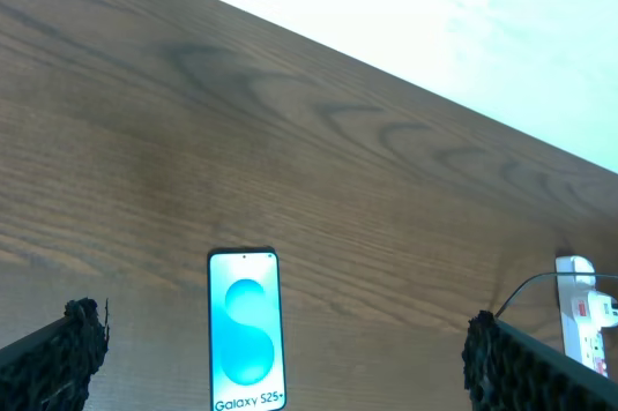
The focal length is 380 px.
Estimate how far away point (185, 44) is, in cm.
42.9
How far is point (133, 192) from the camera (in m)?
0.37
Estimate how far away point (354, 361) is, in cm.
42.0
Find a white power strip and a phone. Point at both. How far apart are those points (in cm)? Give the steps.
White power strip: at (583, 346), depth ≈ 54.0 cm
Phone: at (244, 294), depth ≈ 38.1 cm
Gap across the image ≈ 48.9 cm
Depth gap = 54.0 − 38.1 = 15.9 cm
Total distance = √(gap across the image² + depth gap²) = √(48.9² + 15.9²) = 51.4 cm
